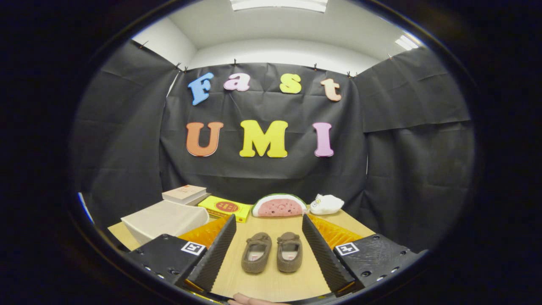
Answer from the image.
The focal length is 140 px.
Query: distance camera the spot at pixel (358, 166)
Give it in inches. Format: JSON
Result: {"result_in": 40.3}
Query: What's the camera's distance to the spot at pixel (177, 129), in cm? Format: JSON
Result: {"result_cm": 98.3}
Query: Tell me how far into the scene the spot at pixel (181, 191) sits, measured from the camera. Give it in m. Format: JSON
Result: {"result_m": 0.648}
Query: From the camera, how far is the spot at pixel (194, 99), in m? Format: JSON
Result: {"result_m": 1.038}
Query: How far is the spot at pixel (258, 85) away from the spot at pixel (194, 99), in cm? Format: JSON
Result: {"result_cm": 62.4}
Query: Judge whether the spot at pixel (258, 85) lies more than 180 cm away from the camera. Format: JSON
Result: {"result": false}
